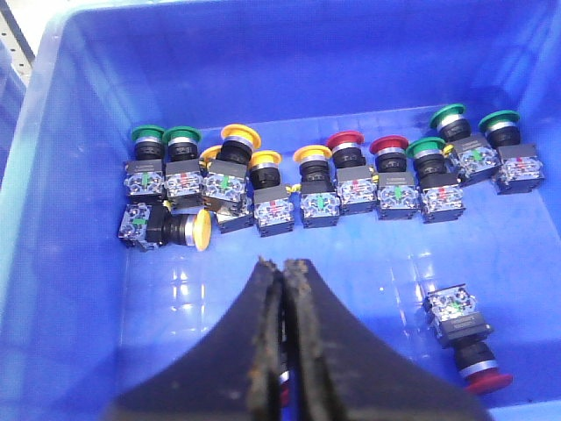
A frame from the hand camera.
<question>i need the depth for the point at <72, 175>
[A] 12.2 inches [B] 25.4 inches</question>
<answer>[A] 12.2 inches</answer>
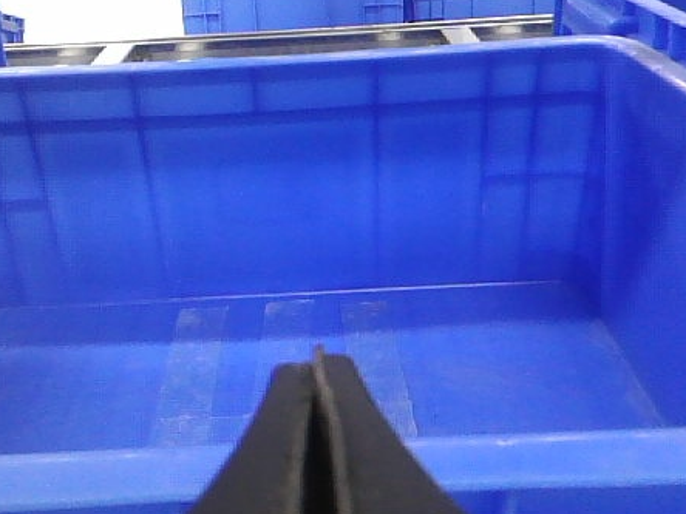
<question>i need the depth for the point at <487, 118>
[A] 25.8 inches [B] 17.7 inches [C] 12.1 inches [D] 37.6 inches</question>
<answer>[B] 17.7 inches</answer>
